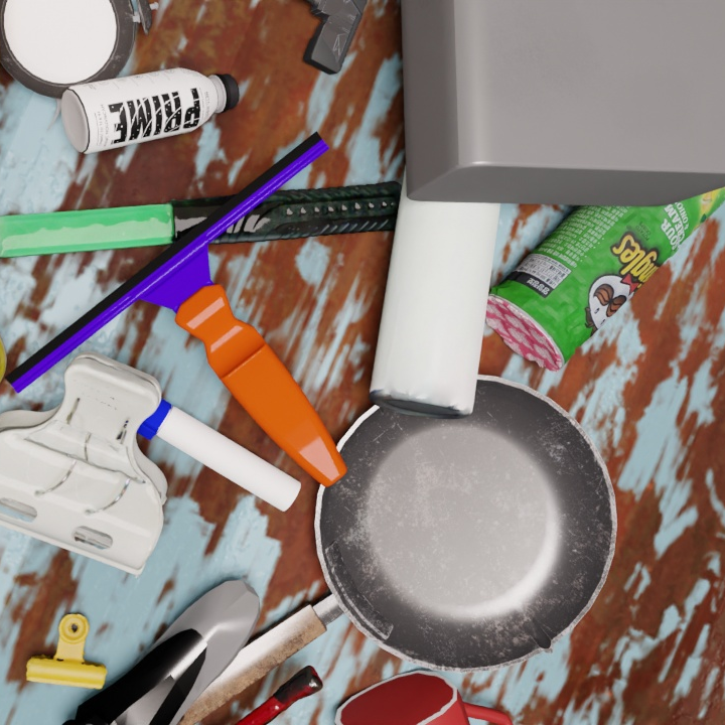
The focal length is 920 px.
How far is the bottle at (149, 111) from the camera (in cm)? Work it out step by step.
Edges: (62, 122), (238, 92)
Actual span across the line of sight: about 11.5 cm
Span in the image = sqrt((238 - 62)^2 + (122 - 92)^2) = 179 px
Depth = focal length * actual span / span in the image = 920 * 11.5 / 179 = 59.1 cm
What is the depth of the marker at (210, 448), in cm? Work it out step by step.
Edges: (149, 416), (294, 502)
Actual span across the line of sight: about 11.5 cm
Span in the image = sqrt((294 - 149)^2 + (502 - 416)^2) = 169 px
Depth = focal length * actual span / span in the image = 920 * 11.5 / 169 = 62.6 cm
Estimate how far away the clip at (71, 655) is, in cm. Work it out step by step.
Edges: (25, 668), (106, 668)
Actual span across the line of sight: about 5.4 cm
Span in the image = 106 - 25 = 81 px
Depth = focal length * actual span / span in the image = 920 * 5.4 / 81 = 61.3 cm
